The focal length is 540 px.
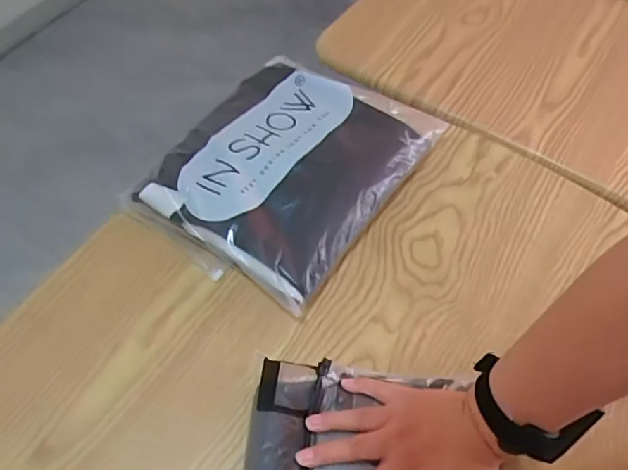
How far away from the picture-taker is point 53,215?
5.008ft

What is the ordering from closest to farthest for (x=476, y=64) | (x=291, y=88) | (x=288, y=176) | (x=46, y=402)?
1. (x=46, y=402)
2. (x=288, y=176)
3. (x=291, y=88)
4. (x=476, y=64)

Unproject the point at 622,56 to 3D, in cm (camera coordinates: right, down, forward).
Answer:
(44.9, -26.0, 78.4)

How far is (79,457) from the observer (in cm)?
46.0

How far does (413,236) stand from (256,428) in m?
0.267

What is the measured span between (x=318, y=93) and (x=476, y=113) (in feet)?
0.696

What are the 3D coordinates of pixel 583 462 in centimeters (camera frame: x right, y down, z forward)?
(24.4, 20.7, 48.9)

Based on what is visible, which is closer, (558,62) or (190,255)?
(190,255)

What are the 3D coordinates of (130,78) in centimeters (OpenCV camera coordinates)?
(-57.8, -49.4, 169.7)

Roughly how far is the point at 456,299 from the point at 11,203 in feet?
4.356

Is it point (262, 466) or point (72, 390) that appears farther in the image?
point (72, 390)

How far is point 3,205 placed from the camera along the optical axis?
1.445 metres

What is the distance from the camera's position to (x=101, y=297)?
539 mm

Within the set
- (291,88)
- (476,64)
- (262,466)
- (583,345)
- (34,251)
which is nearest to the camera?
(583,345)

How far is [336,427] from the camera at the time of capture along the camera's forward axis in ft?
1.515

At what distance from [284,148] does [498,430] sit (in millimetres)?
351

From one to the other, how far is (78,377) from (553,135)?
60.6 cm

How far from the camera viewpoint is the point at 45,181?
156.0 centimetres

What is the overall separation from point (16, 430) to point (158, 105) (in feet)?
4.689

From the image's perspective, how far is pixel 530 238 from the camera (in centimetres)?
60.5

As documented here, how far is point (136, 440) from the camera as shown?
0.470 metres

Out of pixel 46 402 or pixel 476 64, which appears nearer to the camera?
pixel 46 402

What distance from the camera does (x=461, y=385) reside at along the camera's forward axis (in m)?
0.485
